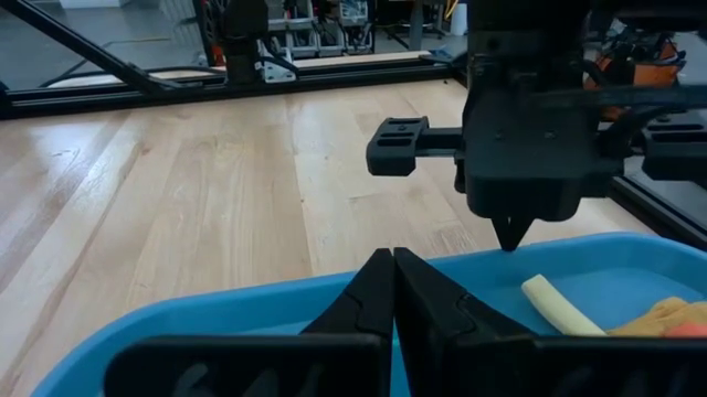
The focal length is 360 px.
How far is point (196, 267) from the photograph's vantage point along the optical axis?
28.7cm

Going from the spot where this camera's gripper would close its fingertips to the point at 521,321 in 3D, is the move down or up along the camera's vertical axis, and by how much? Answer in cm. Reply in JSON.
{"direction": "down", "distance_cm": 6.3}

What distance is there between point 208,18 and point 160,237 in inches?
14.45

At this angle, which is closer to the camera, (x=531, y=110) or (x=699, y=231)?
(x=531, y=110)

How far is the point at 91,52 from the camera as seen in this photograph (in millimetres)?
501

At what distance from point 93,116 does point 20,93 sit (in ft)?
0.420

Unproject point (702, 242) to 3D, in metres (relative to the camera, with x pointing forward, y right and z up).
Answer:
(0.274, 0.269, -0.032)

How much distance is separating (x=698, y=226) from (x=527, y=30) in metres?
0.258

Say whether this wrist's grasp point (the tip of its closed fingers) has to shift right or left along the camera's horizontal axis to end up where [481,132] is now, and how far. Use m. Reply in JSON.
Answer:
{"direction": "right", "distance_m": 0.048}

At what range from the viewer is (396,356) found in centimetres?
21.6

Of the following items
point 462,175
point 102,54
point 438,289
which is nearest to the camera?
point 438,289

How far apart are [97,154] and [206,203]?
0.200 metres

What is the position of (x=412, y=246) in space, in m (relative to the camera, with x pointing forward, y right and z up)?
(0.302, 0.049, -0.038)

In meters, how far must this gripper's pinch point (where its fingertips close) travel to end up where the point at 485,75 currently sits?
0.118

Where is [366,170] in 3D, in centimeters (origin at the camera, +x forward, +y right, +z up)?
(39.9, 1.2, 3.5)

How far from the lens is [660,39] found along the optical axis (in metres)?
2.055

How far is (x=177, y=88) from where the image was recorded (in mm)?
555

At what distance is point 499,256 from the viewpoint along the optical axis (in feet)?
0.852

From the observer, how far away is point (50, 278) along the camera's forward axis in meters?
0.279

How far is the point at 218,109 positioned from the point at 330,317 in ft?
1.789

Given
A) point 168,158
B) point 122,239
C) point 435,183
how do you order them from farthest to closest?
point 168,158 > point 435,183 > point 122,239

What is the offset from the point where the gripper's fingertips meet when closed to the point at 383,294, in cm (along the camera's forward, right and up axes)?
(-3.6, -0.5, -0.1)

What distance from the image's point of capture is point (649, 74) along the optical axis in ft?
6.876

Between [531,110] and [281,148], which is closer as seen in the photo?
[531,110]

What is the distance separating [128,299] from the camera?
26.2cm

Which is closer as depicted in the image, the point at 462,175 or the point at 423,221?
the point at 462,175

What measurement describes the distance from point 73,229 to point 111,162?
12.4 cm
